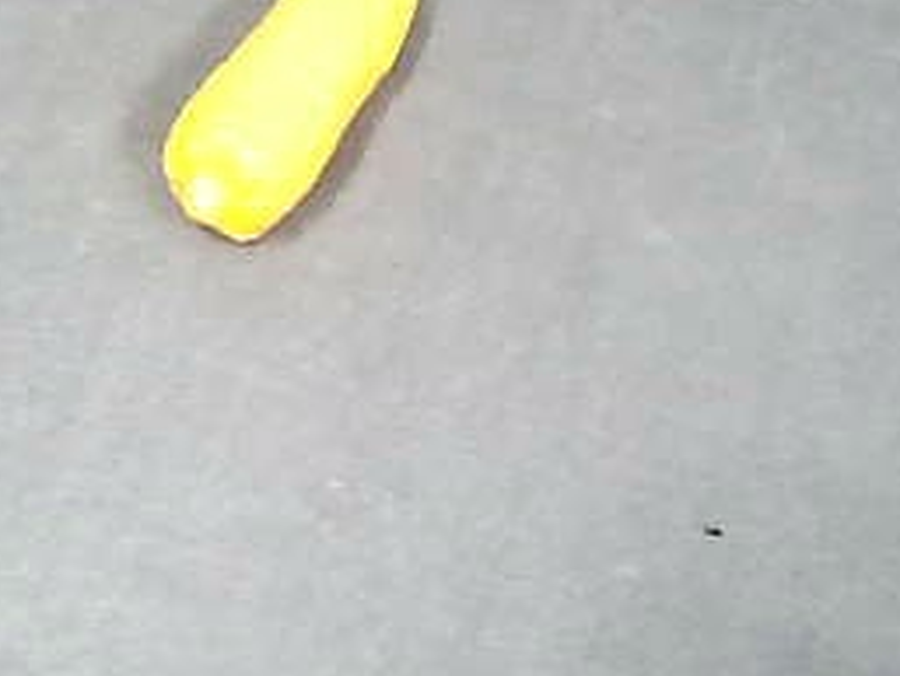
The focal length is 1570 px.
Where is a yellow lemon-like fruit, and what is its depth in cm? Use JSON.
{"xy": [299, 89], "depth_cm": 47.8}
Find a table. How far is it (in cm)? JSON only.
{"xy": [880, 345], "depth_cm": 50.9}
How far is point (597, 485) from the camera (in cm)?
46.9
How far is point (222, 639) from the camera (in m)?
0.429
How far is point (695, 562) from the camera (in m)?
0.461
